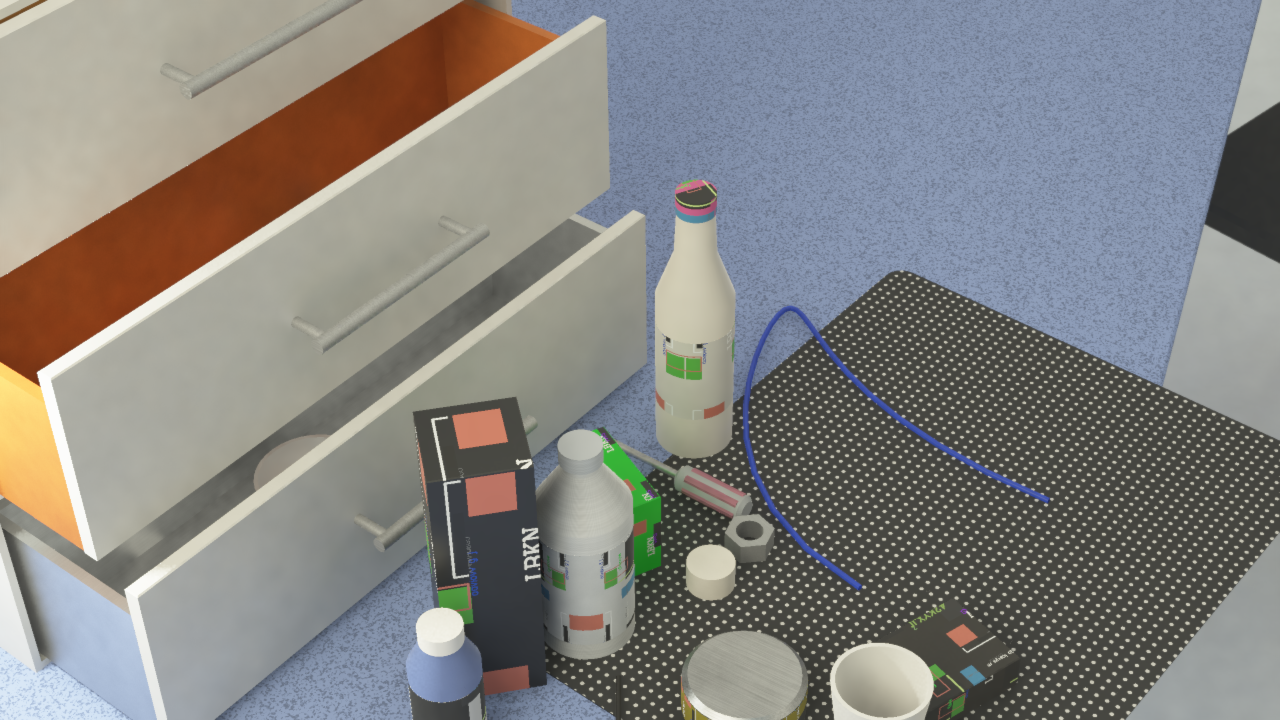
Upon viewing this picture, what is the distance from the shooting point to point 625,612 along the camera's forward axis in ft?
4.604

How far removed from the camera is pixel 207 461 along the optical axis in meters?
1.307

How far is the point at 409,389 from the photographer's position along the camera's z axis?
4.588 ft

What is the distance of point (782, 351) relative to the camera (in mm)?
1671

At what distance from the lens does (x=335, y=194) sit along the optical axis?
1.304 metres

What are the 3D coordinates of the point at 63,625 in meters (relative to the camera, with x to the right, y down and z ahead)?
(-0.387, 0.178, 1.361)

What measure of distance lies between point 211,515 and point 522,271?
33.3cm

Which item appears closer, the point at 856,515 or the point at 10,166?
the point at 10,166

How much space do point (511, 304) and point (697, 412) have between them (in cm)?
17.3

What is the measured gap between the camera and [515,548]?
51.37 inches

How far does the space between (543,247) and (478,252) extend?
18.7cm

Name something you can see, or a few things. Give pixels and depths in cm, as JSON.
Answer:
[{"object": "nut", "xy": [753, 530], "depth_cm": 149.9}]

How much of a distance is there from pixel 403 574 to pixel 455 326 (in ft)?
0.910

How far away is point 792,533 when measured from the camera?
1501 mm

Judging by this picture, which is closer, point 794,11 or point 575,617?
point 575,617

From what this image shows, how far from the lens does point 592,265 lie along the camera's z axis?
59.90 inches

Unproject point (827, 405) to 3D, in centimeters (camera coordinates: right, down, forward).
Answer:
(15.0, 3.6, 161.6)

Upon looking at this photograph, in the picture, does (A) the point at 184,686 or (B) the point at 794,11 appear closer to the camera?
(A) the point at 184,686
